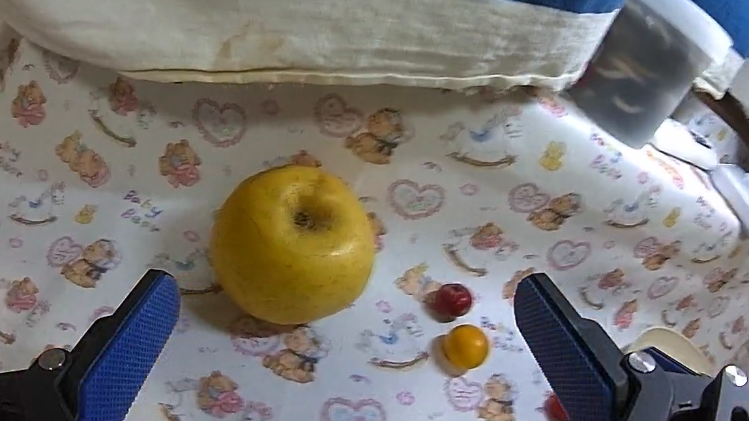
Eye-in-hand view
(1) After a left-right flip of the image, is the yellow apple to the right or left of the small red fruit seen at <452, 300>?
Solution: right
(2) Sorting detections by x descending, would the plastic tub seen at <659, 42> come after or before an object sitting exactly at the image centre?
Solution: before
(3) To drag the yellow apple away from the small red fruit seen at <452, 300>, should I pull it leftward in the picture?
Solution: yes
